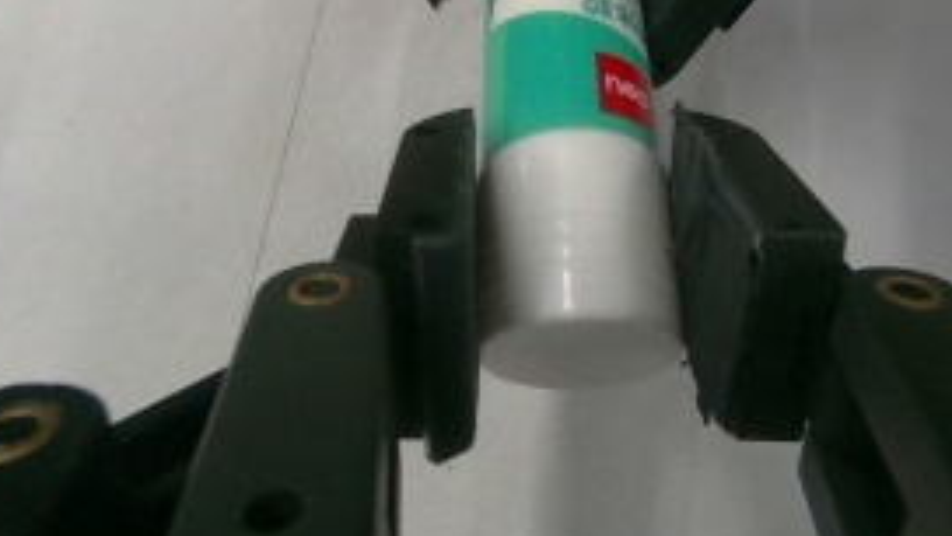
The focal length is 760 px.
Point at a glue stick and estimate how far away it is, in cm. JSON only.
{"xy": [579, 327], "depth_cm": 8.1}
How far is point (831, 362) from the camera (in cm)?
7.3
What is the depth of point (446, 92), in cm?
16.6
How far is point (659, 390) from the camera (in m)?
0.144
